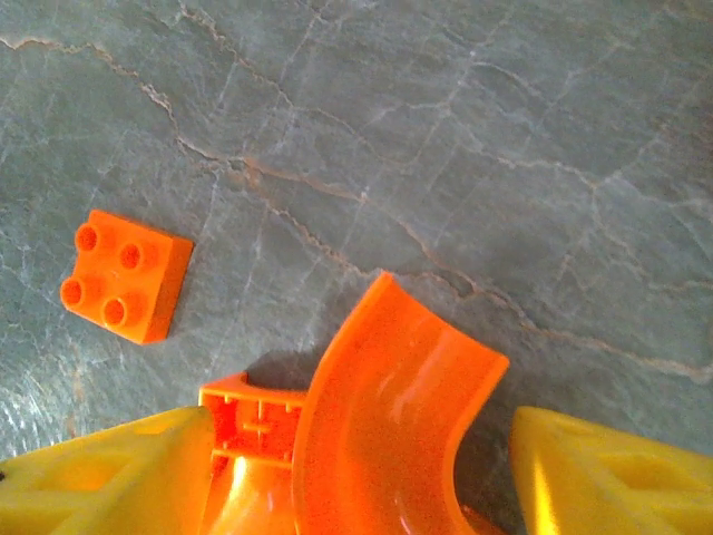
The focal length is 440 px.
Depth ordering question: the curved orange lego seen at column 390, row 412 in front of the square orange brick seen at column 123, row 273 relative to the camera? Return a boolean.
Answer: true
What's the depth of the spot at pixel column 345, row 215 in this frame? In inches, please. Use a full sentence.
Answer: The camera is separated from the spot at pixel column 345, row 215 by 4.6 inches.
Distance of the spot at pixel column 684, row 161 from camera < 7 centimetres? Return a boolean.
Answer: false
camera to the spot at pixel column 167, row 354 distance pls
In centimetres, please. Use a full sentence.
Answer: Along the camera's viewing axis, the spot at pixel column 167, row 354 is 13.1 centimetres out.
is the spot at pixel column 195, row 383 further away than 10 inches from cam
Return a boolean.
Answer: false
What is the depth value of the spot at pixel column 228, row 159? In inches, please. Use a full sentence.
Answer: The spot at pixel column 228, row 159 is at a depth of 5.0 inches.
